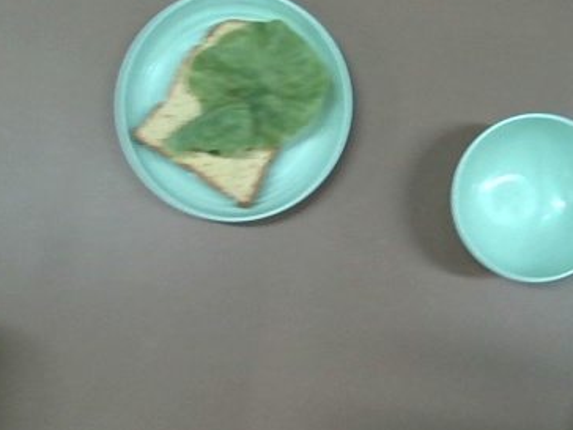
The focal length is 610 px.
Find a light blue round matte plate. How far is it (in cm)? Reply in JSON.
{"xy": [306, 159], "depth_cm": 53.3}
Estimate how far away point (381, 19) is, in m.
0.537
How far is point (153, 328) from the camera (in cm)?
54.6
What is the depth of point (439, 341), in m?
0.542
